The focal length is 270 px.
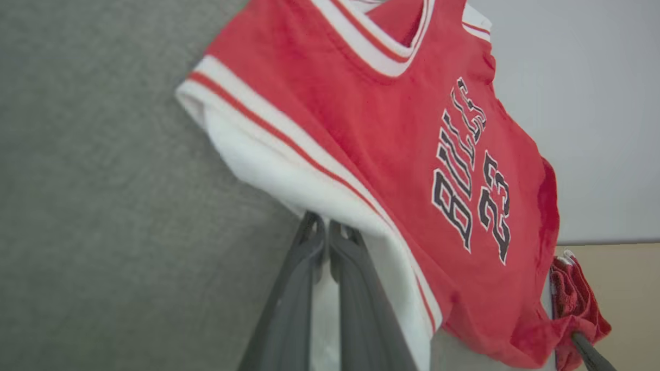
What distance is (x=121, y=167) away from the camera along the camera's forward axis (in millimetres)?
72

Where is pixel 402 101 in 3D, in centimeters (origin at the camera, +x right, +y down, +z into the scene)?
(4.4, -5.2, 16.4)

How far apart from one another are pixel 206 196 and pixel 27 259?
45 millimetres

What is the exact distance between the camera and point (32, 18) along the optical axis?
0.199 ft

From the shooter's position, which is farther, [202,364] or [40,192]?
[202,364]

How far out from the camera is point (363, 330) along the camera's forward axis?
58 mm

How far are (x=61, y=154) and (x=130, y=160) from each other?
1.5cm

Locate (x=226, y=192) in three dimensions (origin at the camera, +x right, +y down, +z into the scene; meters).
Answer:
(-0.036, 0.003, 0.090)

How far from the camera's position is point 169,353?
0.258 feet

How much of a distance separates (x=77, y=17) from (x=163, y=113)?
1.33 inches

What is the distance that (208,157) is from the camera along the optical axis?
8.7cm

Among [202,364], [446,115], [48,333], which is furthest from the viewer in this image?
[446,115]

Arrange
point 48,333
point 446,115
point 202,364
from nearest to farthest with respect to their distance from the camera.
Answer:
point 48,333 < point 202,364 < point 446,115

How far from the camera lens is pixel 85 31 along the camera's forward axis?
6.8 centimetres

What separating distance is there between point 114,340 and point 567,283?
543 mm

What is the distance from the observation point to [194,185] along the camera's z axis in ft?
0.279

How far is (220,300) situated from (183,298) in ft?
0.039

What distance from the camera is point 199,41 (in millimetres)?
90

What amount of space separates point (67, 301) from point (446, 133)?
0.224 m

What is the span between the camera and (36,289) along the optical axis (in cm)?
6.0

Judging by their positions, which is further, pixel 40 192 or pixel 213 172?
pixel 213 172

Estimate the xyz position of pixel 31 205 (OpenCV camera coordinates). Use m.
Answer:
(-0.074, 0.005, 0.060)

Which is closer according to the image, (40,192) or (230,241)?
(40,192)
